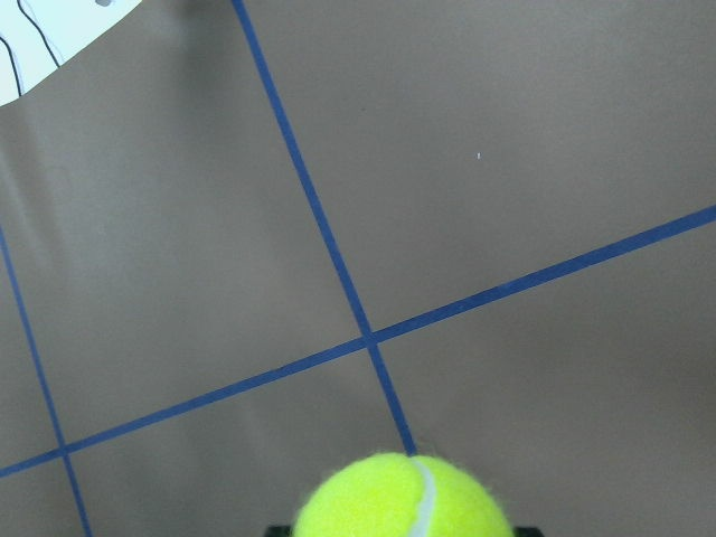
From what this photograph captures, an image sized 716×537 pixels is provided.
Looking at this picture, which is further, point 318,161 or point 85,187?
point 85,187

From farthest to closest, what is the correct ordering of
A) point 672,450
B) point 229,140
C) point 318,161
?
point 229,140 → point 318,161 → point 672,450

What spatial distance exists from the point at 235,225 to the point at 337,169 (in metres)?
0.12

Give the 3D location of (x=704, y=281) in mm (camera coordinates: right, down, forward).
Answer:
(238, 10, 354)

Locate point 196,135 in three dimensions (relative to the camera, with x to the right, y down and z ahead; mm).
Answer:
(-159, -129, 508)

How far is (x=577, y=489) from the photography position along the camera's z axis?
0.39 m

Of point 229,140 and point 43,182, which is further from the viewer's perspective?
point 43,182

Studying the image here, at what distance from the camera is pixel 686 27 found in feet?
1.17

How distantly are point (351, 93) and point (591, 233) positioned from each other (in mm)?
227

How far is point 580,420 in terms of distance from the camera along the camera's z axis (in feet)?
1.26

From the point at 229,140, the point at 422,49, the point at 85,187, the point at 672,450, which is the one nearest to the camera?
the point at 672,450

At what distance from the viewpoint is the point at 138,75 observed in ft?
1.75

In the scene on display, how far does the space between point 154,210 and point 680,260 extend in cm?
46.7

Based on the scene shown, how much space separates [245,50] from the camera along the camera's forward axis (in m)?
0.48

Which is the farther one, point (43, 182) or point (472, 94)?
point (43, 182)

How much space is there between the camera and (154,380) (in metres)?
0.53

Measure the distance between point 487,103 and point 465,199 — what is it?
77 mm

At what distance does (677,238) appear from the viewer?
1.179 feet

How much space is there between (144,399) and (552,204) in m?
0.44

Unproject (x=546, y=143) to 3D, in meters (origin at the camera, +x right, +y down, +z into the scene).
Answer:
(0.143, -0.093, 0.391)

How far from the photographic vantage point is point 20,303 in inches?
23.81

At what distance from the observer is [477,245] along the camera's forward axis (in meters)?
0.41

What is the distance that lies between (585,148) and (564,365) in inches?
6.39
